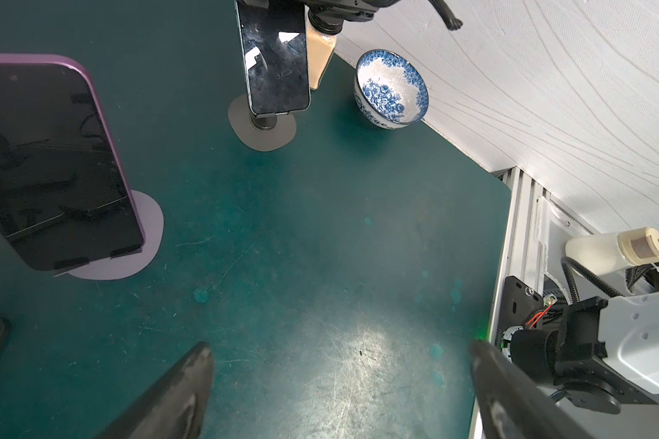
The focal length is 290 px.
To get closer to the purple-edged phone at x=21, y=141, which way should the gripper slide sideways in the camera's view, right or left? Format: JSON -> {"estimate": "left"}
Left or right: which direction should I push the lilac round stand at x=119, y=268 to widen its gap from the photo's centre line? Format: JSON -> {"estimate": "left"}
